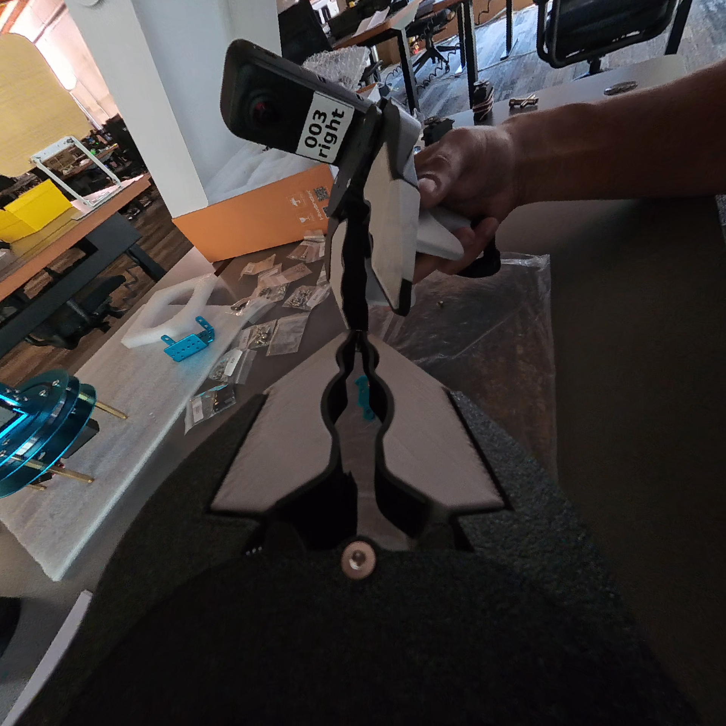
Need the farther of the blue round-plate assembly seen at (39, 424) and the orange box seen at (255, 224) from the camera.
My answer is the orange box.
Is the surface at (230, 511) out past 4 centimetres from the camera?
Yep
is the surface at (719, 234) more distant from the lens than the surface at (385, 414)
Yep
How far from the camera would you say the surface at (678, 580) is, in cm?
Its depth is about 13.6 centimetres.
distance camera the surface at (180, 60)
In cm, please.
Roughly 43.6 centimetres from the viewpoint.
